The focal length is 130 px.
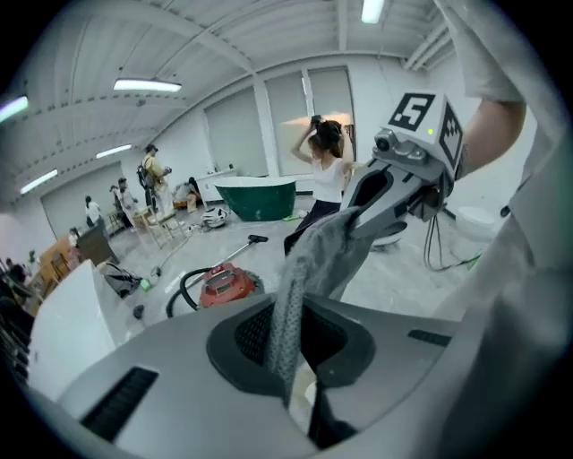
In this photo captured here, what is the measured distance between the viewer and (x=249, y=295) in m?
0.48

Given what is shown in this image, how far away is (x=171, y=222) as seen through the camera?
233.7 cm

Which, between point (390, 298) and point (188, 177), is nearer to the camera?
point (390, 298)

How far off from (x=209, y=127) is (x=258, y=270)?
3.86m

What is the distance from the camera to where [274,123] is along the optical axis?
8.094ft

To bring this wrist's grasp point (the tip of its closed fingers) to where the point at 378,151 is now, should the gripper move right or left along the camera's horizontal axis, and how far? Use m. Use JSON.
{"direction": "right", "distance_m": 0.114}

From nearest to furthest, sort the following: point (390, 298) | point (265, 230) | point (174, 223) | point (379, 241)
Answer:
point (390, 298), point (379, 241), point (265, 230), point (174, 223)

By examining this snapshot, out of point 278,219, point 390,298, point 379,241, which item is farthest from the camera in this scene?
point 278,219

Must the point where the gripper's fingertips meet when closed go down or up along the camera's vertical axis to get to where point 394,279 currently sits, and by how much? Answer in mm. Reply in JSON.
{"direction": "down", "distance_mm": 335}

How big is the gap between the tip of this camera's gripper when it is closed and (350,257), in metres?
0.10

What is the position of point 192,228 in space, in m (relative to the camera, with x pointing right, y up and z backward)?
(-1.649, 0.002, -2.118)

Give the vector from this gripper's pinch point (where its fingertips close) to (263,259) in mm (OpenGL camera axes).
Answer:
(-212, -246, -1152)

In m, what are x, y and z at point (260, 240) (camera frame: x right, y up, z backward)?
(-0.287, -0.144, -1.531)

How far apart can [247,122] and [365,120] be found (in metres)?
2.52

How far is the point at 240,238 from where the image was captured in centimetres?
166.8

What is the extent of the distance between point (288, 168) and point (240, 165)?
4.149ft

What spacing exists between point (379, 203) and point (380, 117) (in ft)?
10.51

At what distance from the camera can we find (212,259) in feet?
4.39

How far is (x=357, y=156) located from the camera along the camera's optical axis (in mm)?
2393

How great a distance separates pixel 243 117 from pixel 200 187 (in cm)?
200.1

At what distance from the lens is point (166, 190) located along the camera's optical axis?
2.00 meters

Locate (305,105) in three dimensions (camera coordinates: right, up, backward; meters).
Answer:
(0.417, 2.476, -2.140)

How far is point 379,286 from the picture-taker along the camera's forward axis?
0.81 metres

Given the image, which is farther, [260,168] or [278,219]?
[260,168]

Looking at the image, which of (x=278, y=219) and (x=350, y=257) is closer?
(x=350, y=257)

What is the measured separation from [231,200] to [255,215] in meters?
0.42

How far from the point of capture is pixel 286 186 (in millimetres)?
1722
